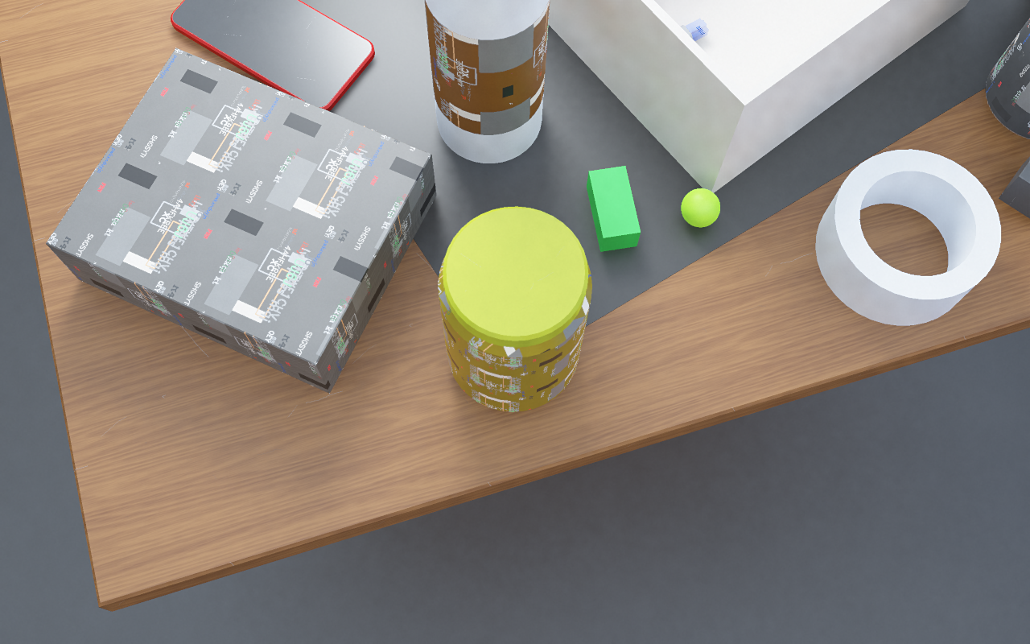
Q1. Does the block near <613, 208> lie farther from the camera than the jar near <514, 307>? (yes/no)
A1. Yes

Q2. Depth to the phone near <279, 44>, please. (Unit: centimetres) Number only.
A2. 81.9

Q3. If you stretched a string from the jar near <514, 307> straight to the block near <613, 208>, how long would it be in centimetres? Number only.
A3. 17.6

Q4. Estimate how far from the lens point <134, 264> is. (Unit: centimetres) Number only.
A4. 70.0

